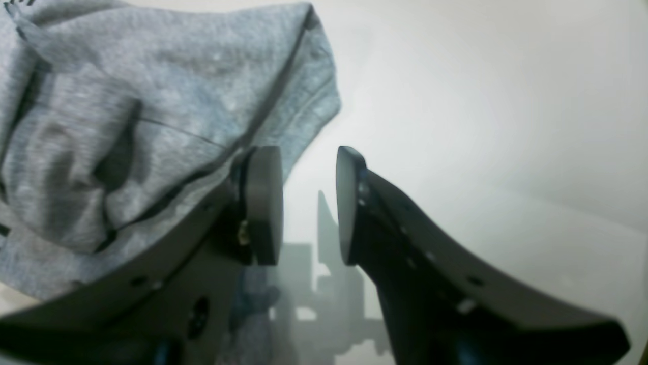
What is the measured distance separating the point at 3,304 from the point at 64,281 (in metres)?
0.04

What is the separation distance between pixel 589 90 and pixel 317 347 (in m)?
0.27

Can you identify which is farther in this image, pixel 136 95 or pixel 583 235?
pixel 583 235

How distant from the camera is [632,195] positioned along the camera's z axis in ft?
0.71

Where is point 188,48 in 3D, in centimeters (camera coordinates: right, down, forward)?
(-7.4, -7.3, 15.0)

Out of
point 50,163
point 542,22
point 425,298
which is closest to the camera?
point 425,298

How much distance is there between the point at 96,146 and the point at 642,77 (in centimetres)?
37.5

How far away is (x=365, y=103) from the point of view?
189mm

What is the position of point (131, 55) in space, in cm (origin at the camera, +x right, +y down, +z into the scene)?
(-10.5, -6.9, 15.0)

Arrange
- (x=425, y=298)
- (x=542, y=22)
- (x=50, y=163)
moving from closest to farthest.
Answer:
1. (x=425, y=298)
2. (x=50, y=163)
3. (x=542, y=22)

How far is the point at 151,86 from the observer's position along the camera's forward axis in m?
0.15

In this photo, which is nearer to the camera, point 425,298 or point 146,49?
point 425,298

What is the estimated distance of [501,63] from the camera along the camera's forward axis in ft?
0.65

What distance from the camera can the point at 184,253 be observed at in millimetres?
63

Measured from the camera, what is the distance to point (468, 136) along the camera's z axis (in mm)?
198

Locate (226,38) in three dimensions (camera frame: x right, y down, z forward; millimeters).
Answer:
(-53, -79, 152)

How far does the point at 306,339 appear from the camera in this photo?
0.19 m

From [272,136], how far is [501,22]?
0.18 m

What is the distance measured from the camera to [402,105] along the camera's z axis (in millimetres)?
192

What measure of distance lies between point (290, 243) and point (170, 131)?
0.324 ft

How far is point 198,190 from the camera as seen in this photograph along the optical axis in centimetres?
17.0

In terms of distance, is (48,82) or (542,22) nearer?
(48,82)

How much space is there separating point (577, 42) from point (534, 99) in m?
0.06
